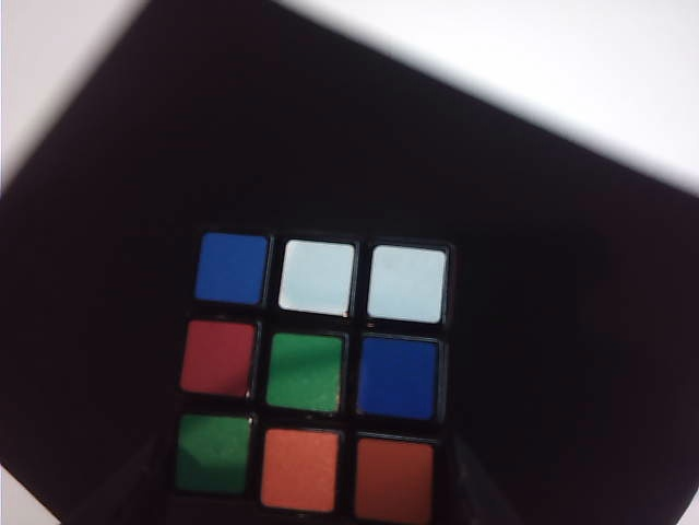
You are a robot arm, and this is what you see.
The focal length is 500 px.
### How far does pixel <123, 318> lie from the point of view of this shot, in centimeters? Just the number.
25.1

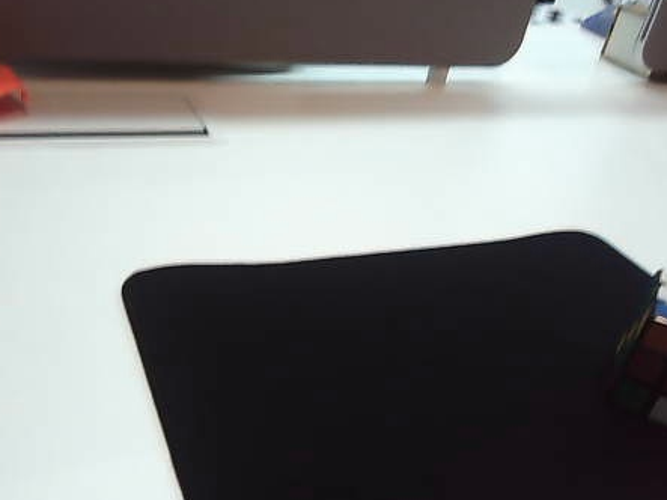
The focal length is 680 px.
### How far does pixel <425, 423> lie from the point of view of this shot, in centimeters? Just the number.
33.3

